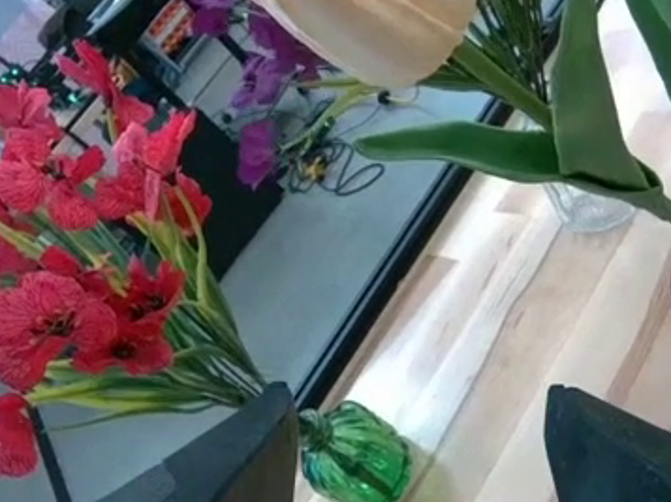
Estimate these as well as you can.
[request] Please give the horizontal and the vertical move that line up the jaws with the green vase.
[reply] Left 0.8 inches, then down 7.1 inches
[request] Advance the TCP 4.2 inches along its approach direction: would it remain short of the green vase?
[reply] Yes
